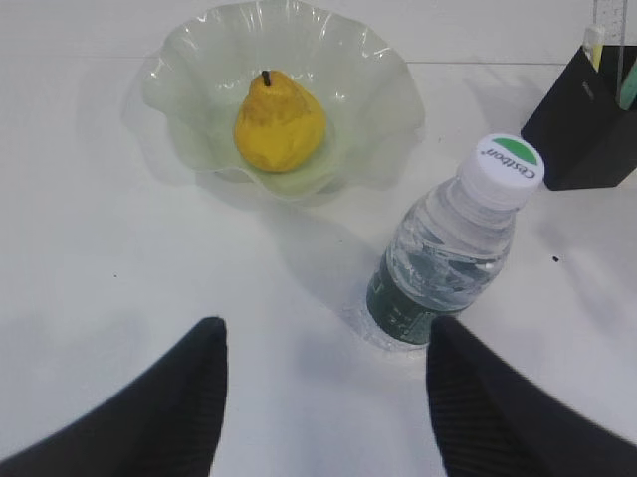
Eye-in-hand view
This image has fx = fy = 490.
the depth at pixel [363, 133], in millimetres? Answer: 433 mm
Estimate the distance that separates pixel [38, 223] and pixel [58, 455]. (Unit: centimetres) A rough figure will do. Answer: 34 cm
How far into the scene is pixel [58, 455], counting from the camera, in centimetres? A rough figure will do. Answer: 7 cm
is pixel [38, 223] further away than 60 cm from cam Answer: no
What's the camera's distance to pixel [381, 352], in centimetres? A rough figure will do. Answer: 34 cm
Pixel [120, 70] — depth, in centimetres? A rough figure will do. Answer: 45 cm
